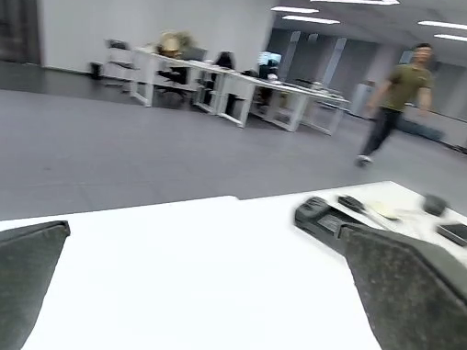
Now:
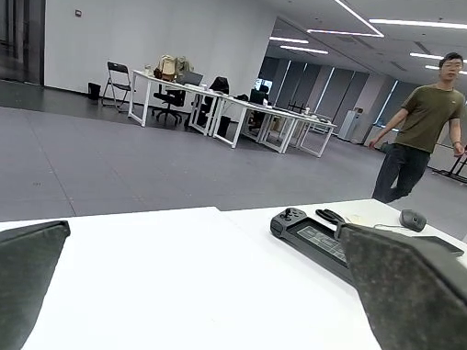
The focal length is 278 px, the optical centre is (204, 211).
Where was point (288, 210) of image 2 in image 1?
[310, 200]
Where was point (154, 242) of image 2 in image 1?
[176, 236]
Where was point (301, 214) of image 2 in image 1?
[322, 203]
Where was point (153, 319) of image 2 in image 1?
[183, 319]
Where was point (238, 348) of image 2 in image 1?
[270, 347]
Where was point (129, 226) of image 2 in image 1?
[149, 220]
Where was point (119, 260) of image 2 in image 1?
[143, 257]
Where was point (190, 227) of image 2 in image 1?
[210, 219]
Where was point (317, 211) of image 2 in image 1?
[338, 198]
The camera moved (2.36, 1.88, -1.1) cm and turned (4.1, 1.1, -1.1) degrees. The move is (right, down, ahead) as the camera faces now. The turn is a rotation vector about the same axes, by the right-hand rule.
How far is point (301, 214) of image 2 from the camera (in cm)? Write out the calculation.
In image 1: (322, 203)
Lens distortion: small
With the camera's turn undone = (322, 203) rotated by (-4.1, -1.1, 1.1) degrees = (316, 225)
Disparity in x = 316 - 301 = 15 px
Pixels from centre = 316 - 204 = 112 px
Depth = (focal length · move right - pixels from centre · move ahead) / disparity = (278 · 2.36 - 112 · (-1.1)) / 15 = (656.08 - (-123.2)) / 15 = 779.28 / 15 = 52.0 cm
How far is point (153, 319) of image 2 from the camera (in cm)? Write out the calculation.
In image 1: (183, 319)
Lens distortion: small
With the camera's turn undone = (183, 319) rotated by (-4.1, -1.1, 1.1) degrees = (175, 342)
Disparity in y = 342 - 319 = 23 px
Pixels from centre = 342 - 211 = 131 px
Depth = (focal length · move down - pixels from centre · move ahead) / disparity = (278 · 1.88 - 131 · (-1.1)) / 23 = (522.64 - (-144.1)) / 23 = 666.74 / 23 = 29.0 cm
